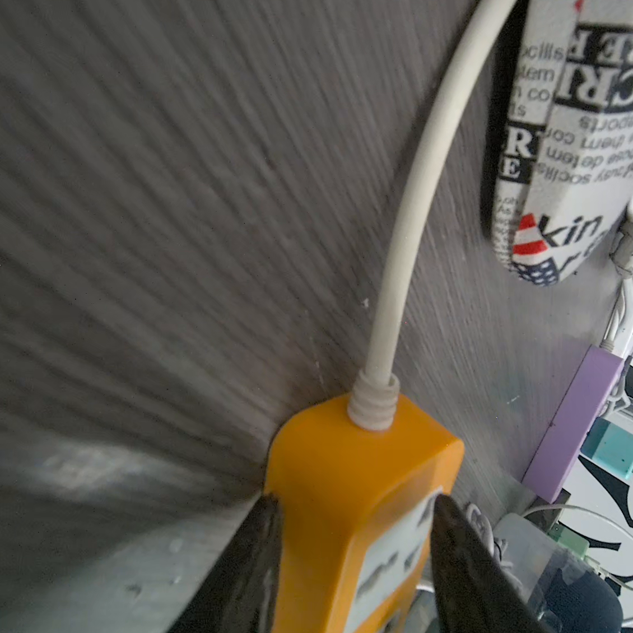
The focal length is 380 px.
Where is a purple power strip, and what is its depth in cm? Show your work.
Pixel: (598, 371)
Opposite edges: (536, 494), (608, 351)
Size in pixels = √((608 − 536)² + (494 − 351)²) = 160 px
Physical size ≈ 15.1 cm
Distance from the camera = focal length × physical size ÷ size in pixels = 380 × 15.1 ÷ 160 = 35.9 cm
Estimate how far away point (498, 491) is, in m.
0.32
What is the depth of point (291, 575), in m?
0.08
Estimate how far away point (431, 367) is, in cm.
14.1
